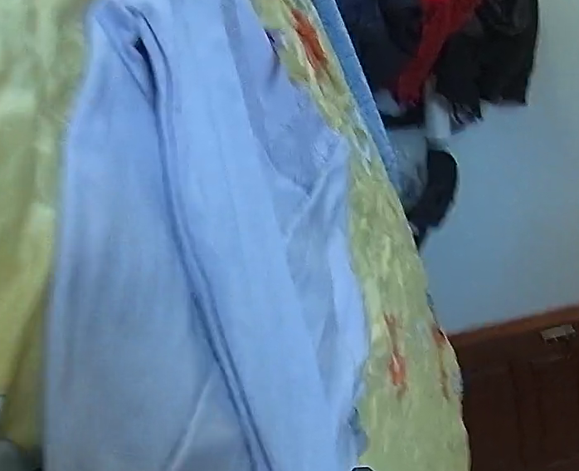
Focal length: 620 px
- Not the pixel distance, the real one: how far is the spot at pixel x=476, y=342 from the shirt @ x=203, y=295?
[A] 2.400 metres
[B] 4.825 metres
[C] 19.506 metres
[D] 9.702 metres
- [A]
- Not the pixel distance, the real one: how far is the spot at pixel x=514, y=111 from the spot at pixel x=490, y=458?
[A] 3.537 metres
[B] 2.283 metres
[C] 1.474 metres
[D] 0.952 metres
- [C]
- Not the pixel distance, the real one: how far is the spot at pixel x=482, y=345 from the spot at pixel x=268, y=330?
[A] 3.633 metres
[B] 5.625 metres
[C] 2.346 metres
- [C]
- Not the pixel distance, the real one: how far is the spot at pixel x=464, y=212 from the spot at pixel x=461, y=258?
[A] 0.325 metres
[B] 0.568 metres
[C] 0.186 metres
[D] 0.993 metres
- [C]
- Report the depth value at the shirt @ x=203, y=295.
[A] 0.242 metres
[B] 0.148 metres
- [A]
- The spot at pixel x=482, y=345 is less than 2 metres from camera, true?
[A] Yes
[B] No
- [B]
